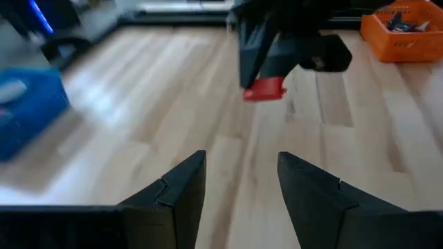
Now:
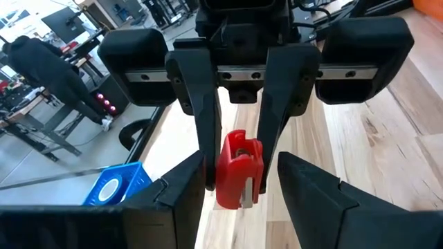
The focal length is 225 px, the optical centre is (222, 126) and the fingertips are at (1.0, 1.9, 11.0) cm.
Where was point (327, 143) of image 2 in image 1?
[251, 113]
